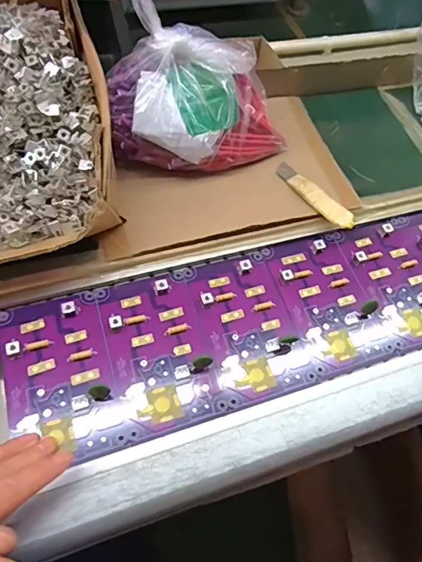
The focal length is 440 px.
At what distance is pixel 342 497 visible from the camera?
1.075 metres

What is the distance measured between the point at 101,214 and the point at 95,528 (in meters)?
0.235

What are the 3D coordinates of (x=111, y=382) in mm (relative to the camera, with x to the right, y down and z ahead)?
(-82, 84, 372)

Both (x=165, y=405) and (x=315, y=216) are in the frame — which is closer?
(x=165, y=405)

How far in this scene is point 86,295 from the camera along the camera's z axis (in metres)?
0.411

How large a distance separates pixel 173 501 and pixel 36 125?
1.086 feet

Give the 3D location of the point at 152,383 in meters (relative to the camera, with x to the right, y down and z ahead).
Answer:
(-0.049, 0.086, 0.375)

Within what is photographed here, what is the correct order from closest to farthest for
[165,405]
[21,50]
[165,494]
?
[165,494]
[165,405]
[21,50]

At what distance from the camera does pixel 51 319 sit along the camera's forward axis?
0.396 m

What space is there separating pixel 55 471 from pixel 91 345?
0.362 ft

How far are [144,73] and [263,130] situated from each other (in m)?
0.136

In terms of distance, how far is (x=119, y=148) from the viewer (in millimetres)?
465

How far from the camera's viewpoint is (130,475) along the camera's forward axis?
32.8 centimetres

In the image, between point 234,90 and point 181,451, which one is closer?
point 181,451

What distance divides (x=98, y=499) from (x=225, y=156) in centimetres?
33.3

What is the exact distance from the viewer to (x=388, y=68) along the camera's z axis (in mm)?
573

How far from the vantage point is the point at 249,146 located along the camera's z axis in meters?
0.470

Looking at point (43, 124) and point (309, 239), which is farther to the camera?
point (309, 239)

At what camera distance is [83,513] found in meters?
0.314

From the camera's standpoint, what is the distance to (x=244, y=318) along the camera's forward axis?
0.410 m

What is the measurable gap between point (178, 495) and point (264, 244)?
0.792ft

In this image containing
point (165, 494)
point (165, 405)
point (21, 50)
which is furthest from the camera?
point (21, 50)

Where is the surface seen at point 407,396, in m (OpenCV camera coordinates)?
(0.167, 0.098, 0.374)
